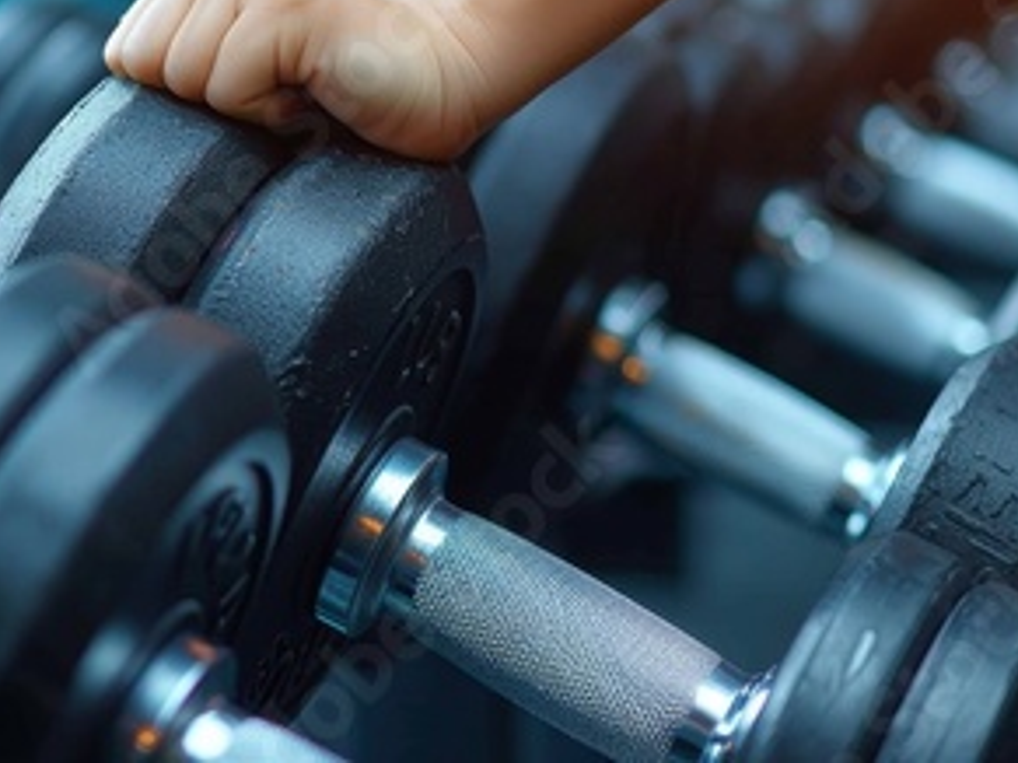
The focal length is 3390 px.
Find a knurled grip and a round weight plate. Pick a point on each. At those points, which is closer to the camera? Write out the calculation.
Knurled grip: pixel (746, 428), depth ≈ 117.5 cm
Round weight plate: pixel (341, 358), depth ≈ 90.4 cm
Compare the depths: 90.4 < 117.5
Answer: round weight plate
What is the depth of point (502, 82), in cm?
96.6
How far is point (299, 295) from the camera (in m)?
0.899
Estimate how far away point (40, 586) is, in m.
0.775
